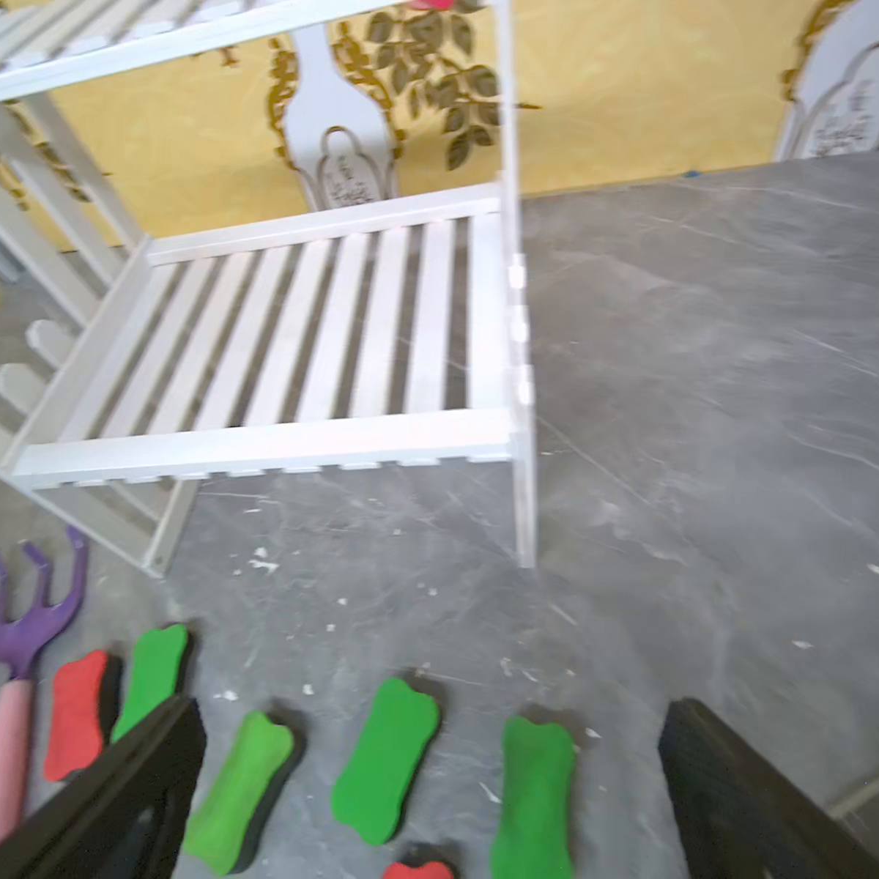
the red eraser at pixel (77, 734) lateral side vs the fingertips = left
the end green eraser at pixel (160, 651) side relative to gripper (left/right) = left
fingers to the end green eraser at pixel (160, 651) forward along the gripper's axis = 175mm
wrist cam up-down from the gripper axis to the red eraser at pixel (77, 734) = 203mm down
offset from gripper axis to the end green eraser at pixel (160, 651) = 178mm left and 177mm down
